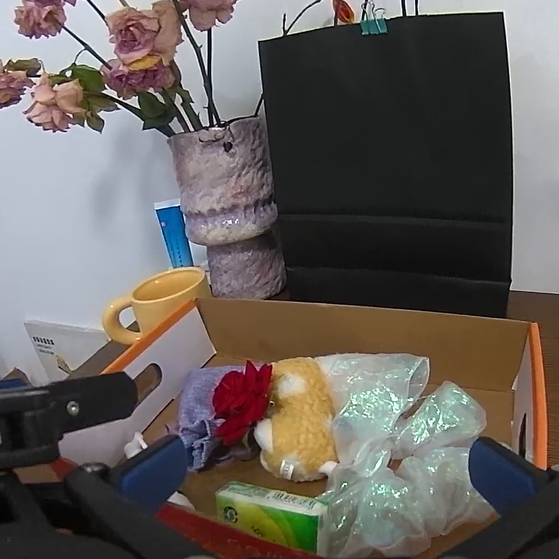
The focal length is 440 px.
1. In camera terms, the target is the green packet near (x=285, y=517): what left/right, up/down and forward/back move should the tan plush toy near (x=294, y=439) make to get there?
left by 2mm, down by 34mm, back by 53mm
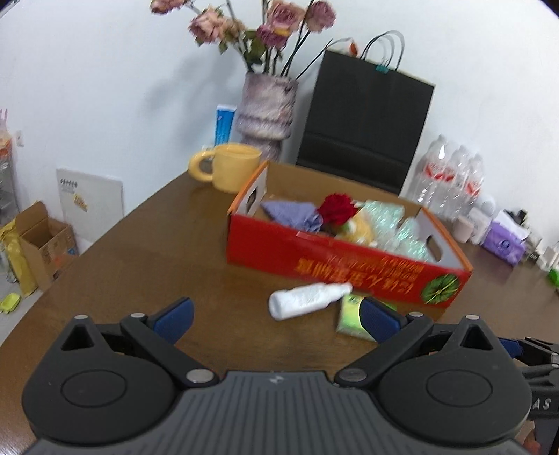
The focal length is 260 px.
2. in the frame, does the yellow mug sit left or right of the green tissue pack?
left
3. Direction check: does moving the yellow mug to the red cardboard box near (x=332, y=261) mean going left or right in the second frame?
right
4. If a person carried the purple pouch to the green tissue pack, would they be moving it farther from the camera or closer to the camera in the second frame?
closer
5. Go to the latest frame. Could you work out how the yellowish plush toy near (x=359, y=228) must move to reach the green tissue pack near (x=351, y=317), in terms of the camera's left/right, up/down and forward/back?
left by 43mm, down by 95mm, back by 110mm
